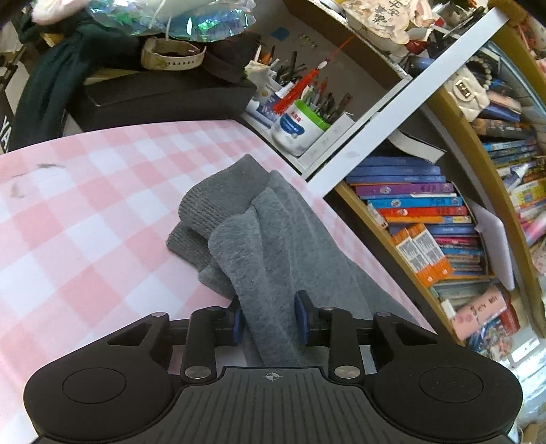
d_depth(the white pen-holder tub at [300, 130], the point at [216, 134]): 6 inches
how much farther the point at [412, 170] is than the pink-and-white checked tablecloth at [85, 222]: 14 inches
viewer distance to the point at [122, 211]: 6 inches
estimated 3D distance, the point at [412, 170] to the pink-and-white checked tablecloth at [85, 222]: 22 inches
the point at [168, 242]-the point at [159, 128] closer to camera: the point at [168, 242]
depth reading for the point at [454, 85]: 13 inches
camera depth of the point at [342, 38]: 18 inches
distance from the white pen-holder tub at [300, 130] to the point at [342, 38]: 11 inches
